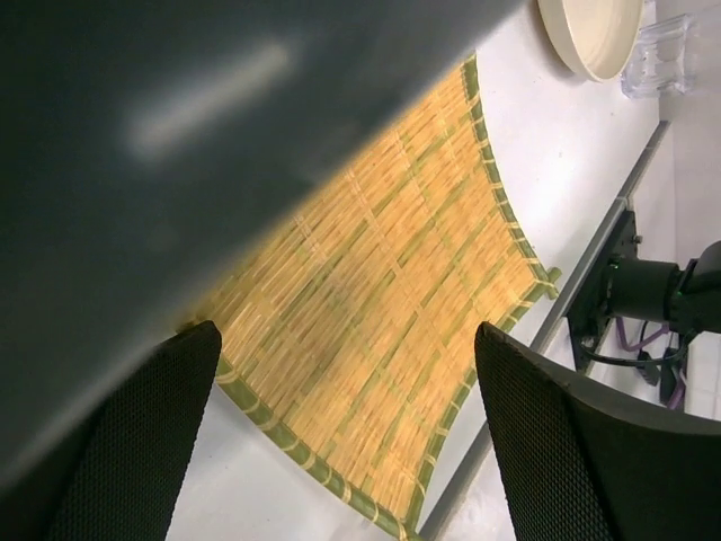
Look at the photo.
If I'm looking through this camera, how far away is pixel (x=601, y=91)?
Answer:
41.1 centimetres
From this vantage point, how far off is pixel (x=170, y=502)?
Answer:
11.1 centimetres
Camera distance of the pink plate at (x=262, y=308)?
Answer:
Not in this picture
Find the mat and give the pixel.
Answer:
(x=394, y=339)
